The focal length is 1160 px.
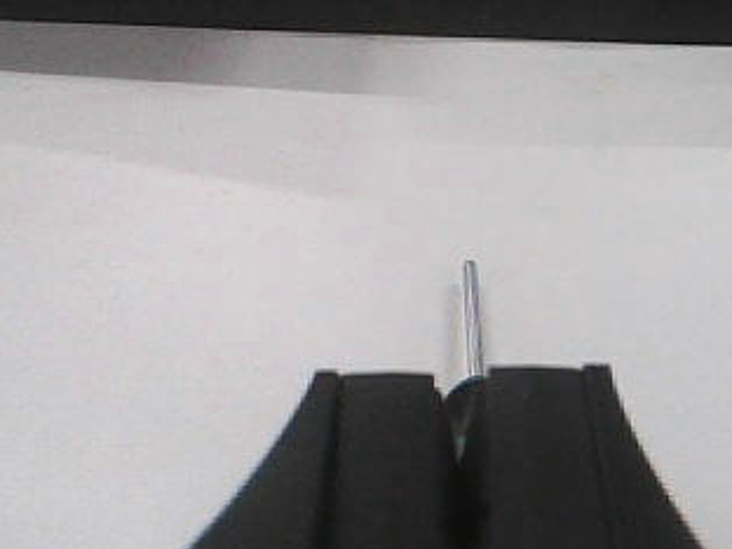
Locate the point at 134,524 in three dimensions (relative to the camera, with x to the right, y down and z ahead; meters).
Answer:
(-0.075, 0.082, 0.402)

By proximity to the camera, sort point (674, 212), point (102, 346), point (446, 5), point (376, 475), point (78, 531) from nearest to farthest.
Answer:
point (376, 475) → point (78, 531) → point (102, 346) → point (674, 212) → point (446, 5)

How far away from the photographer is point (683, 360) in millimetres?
473

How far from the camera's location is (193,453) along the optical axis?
42.9 centimetres

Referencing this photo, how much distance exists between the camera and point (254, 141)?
2.086 ft

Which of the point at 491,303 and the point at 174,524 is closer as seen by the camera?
the point at 174,524

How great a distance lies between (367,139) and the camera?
0.64m

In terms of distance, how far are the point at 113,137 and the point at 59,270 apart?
0.13 meters

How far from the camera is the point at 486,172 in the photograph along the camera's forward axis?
1.996ft

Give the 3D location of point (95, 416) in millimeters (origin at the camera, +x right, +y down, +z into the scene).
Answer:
(-99, 52, 447)

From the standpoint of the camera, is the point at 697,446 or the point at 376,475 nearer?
the point at 376,475

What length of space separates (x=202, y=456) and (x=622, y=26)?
1.537ft

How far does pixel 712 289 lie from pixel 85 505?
280 mm

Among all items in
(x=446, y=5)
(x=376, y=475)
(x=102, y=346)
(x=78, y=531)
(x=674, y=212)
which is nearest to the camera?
(x=376, y=475)

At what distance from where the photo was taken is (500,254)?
1.775ft

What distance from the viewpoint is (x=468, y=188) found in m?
0.59

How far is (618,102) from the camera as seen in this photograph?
2.241 ft

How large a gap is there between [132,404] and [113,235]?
0.12 meters

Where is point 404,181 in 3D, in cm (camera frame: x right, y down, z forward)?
(2.0, -4.8, 60.1)

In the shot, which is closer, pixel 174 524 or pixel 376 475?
pixel 376 475

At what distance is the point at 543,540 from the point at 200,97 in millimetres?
615

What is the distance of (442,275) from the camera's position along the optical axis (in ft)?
1.72

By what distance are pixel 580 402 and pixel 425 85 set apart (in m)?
0.61
